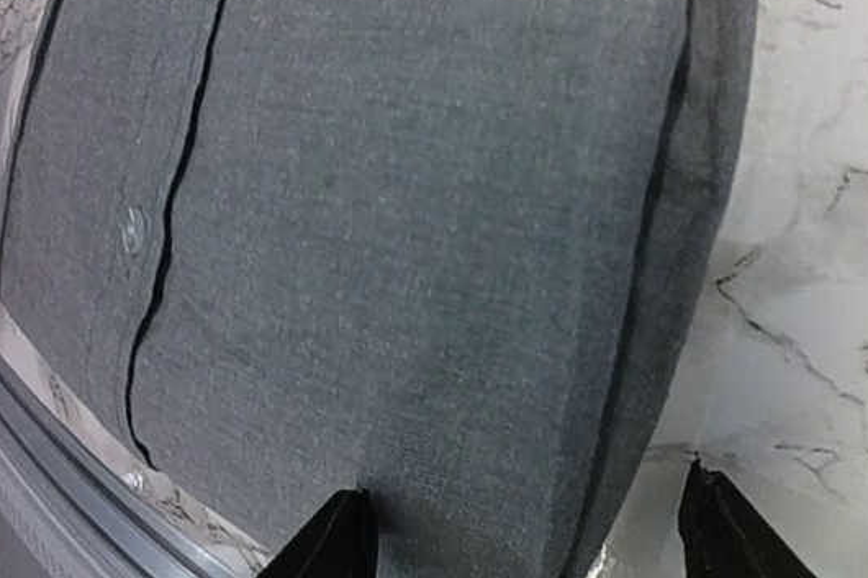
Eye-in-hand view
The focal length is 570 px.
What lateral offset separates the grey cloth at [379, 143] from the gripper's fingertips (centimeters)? left 2.7 cm
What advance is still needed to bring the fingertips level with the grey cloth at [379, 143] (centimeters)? 4.5 cm
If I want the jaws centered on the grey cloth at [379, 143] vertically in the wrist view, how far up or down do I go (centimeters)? up 5.6 cm
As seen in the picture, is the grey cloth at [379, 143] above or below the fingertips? above
